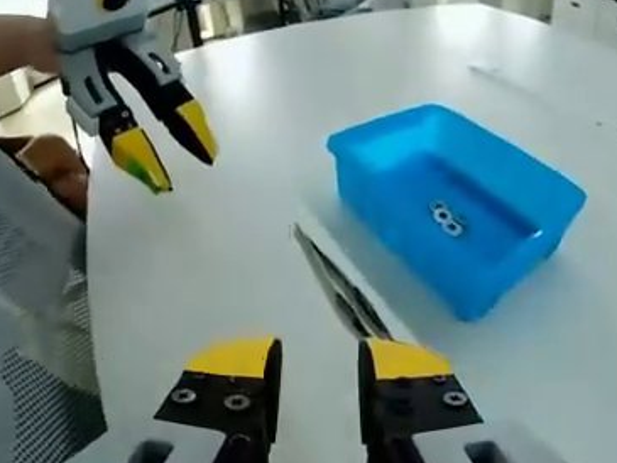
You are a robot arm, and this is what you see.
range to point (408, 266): 0.239 meters
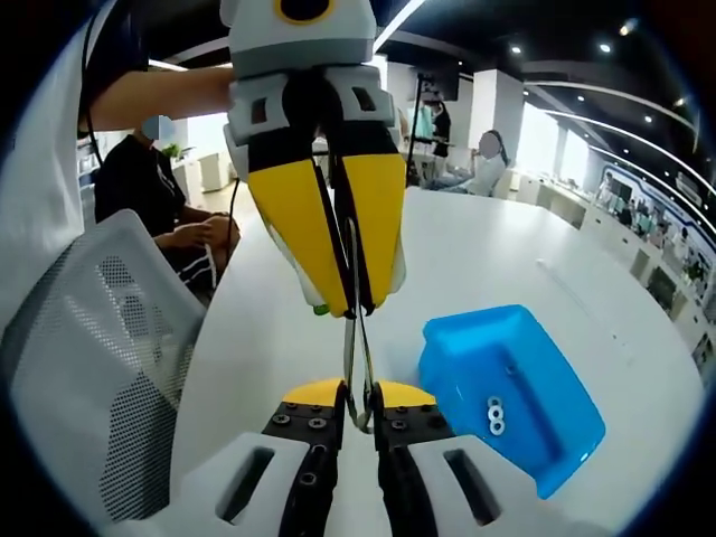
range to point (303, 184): 0.064 meters
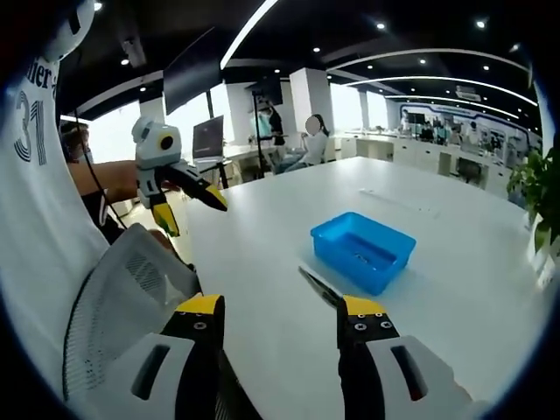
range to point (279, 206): 0.582 meters
